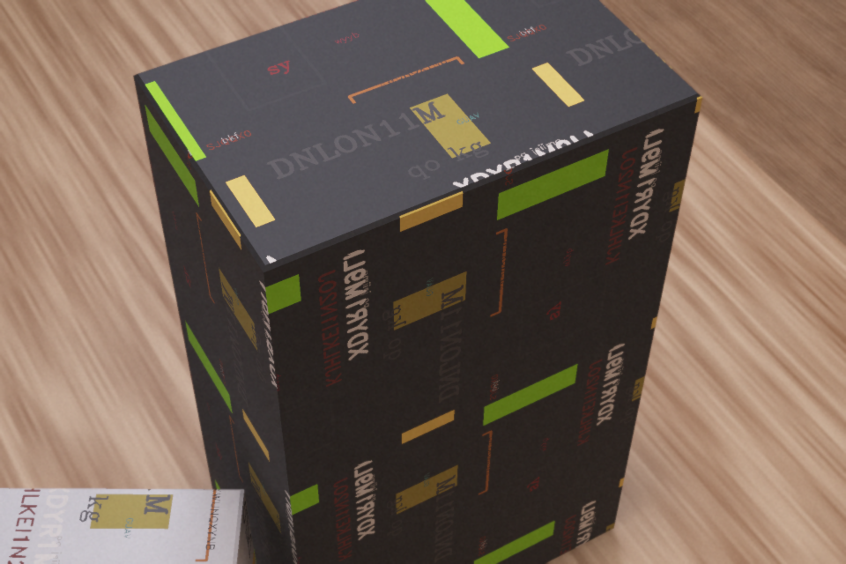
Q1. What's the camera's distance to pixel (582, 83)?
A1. 281 millimetres

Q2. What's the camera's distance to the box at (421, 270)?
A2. 271 millimetres

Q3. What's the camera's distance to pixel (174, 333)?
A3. 450 millimetres

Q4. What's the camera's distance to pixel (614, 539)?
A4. 400 millimetres

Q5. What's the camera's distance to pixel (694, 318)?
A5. 456 millimetres

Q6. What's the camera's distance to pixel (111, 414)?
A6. 428 millimetres

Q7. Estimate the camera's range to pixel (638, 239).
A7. 303 millimetres

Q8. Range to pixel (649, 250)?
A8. 309 millimetres

